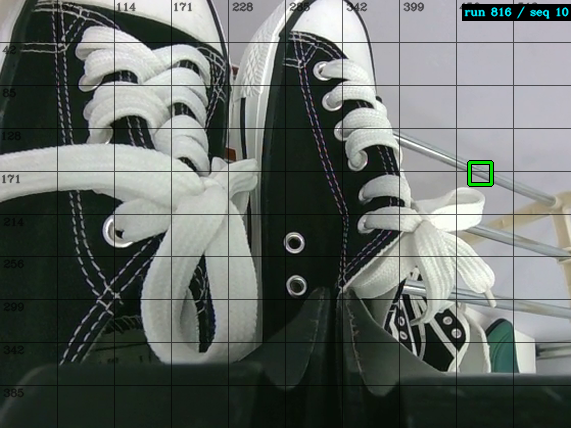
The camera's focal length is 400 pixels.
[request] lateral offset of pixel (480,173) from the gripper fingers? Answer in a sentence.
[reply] It comes to 12.7 cm right.
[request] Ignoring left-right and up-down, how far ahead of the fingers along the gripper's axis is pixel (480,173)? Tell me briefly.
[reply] Something like 19.2 cm.
